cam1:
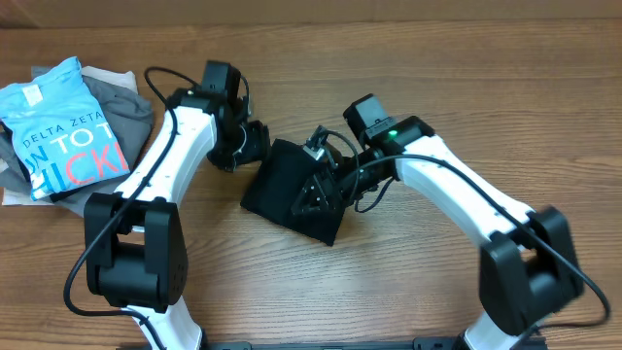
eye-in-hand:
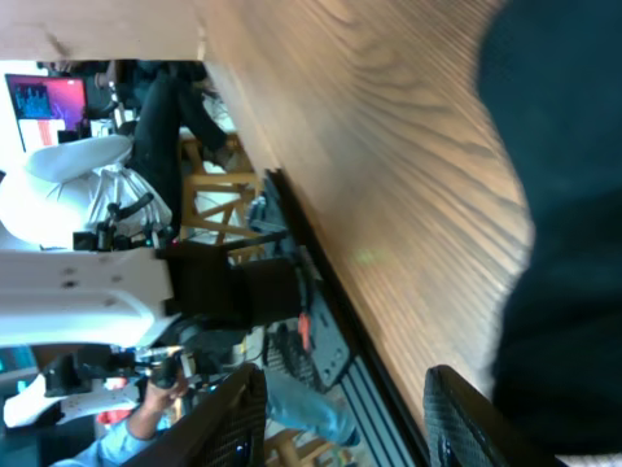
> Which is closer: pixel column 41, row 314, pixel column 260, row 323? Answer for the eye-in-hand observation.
pixel column 41, row 314
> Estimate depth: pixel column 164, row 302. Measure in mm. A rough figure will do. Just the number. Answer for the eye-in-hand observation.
320
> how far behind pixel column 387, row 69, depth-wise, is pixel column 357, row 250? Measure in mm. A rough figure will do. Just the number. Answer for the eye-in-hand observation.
61
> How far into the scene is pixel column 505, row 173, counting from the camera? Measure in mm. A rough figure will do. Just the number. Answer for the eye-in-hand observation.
228
